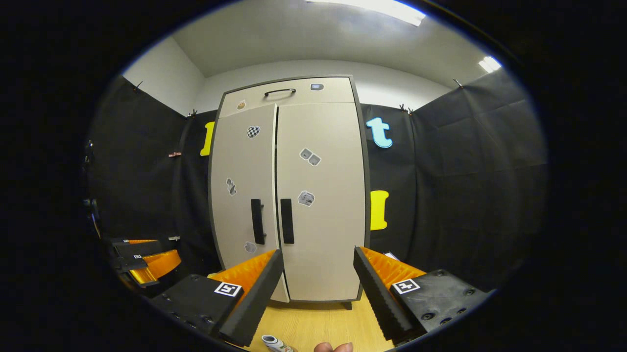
- At what distance from the camera does the point at (366, 283) appear (cm)?
= 9.0
- is the camera less than 70 centimeters away from the point at (348, 276)
= Yes.
- Work out how far the point at (396, 103) is from the camera's viewpoint. Use cm.
= 121.9
- The point at (385, 153) is it farther from camera than the point at (374, 286)?
= Yes.
- How far away from the viewer does the point at (232, 204) sit (cm)?
= 35.2
- What distance is there between the point at (366, 283) and the point at (348, 276) (cm)?
= 43.1
- From this vantage point, how far off is the point at (361, 171) (cm)?
= 43.8
